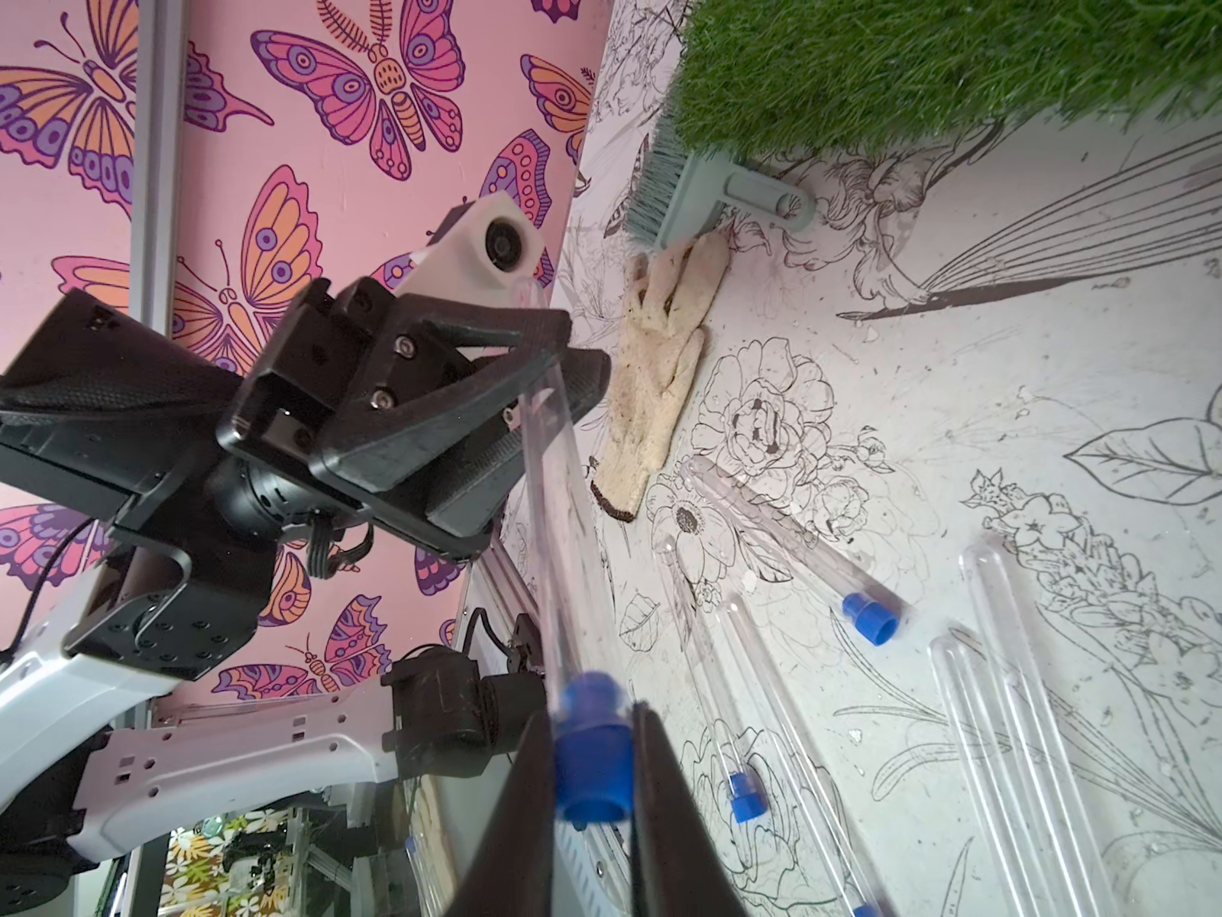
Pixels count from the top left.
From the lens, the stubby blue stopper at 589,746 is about 83mm away.
